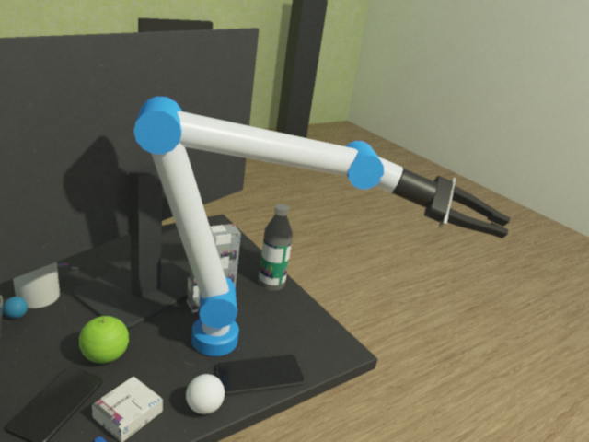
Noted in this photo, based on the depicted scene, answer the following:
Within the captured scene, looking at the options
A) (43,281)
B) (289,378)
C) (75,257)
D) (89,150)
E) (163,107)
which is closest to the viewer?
(163,107)

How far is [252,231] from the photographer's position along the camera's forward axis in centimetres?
266.3

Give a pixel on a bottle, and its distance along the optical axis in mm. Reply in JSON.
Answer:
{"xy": [275, 250], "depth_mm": 1098}

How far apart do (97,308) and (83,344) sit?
0.493ft

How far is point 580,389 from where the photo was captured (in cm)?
195.1

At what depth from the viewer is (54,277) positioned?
1.00 m

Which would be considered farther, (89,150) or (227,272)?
(227,272)

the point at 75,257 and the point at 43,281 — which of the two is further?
the point at 75,257

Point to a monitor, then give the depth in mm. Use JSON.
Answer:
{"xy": [98, 158], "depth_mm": 866}

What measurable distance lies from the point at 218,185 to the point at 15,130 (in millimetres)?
478

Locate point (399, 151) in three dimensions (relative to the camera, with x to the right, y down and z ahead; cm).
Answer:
(84.0, -55.4, 411.3)

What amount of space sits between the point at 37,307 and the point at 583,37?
10.480ft

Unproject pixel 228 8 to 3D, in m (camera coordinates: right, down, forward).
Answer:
(-0.446, -1.438, 3.496)

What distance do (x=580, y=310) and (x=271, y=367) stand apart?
2054 millimetres

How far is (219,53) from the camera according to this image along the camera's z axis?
1.00m

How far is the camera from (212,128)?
77.6 centimetres

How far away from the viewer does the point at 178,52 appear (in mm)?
915

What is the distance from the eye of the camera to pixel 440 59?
3.78m

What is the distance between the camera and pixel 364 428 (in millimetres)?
1651
